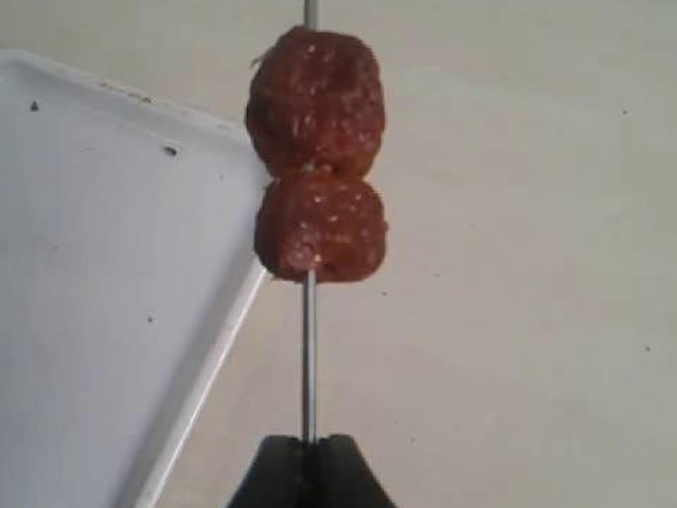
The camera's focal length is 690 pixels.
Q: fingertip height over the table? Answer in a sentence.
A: The tips are 13.1 centimeters up.
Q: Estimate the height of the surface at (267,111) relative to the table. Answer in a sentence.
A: It's 15.3 centimeters up.
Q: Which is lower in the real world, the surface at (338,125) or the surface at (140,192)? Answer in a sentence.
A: It's the surface at (140,192).
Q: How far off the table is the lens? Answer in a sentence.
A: The camera is at 25.1 centimeters.
